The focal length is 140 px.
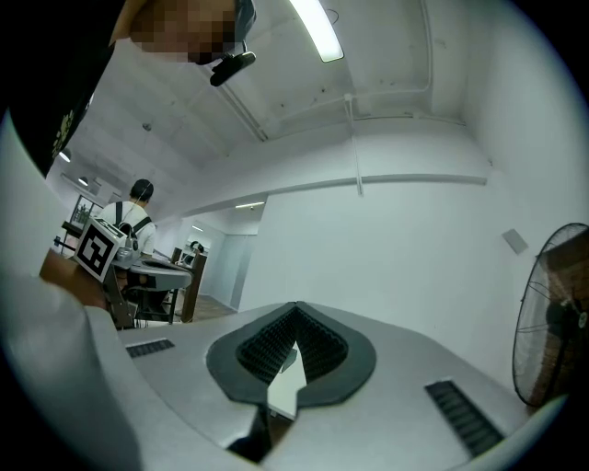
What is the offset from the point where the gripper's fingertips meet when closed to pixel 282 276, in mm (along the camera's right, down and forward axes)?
(-117, 306, 1033)

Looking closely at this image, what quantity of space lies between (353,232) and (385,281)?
0.418 meters

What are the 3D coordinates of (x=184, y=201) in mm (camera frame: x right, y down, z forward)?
(-3133, -915, 3172)

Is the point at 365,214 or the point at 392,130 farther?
the point at 392,130

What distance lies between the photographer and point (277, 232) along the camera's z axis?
133.7 cm

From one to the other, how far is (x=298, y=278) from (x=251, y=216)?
11.297 ft

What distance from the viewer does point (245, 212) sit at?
4.233 m

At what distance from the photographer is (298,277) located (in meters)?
1.076

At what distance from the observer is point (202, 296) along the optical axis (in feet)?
12.956

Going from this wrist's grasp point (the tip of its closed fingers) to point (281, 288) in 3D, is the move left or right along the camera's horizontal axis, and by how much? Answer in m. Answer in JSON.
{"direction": "left", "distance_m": 0.131}

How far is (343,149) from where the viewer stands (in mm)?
1313

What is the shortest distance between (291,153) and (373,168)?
1.080 metres

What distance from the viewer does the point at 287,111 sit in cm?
165.6

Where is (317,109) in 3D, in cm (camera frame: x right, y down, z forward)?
(27.3, -175.5, 156.8)

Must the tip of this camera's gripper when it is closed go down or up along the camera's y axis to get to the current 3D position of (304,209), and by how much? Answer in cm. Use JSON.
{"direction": "up", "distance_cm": 28.6}

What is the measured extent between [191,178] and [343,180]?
4.736m

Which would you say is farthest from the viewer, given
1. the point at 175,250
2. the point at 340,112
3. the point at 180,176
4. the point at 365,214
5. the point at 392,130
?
the point at 180,176

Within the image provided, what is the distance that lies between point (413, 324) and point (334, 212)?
0.997 m

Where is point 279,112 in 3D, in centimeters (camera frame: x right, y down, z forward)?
(-27.5, -181.7, 168.0)

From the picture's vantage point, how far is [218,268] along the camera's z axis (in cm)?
450.1

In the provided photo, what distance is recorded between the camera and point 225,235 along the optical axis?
489.3 cm

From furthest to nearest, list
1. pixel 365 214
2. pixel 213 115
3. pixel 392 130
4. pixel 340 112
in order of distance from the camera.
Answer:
1. pixel 213 115
2. pixel 340 112
3. pixel 392 130
4. pixel 365 214

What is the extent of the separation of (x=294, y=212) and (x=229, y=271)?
12.703 ft

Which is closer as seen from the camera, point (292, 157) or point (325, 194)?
point (325, 194)

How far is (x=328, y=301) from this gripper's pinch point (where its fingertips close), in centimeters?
93.4

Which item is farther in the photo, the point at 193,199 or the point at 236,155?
the point at 193,199

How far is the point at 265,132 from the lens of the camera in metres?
2.020
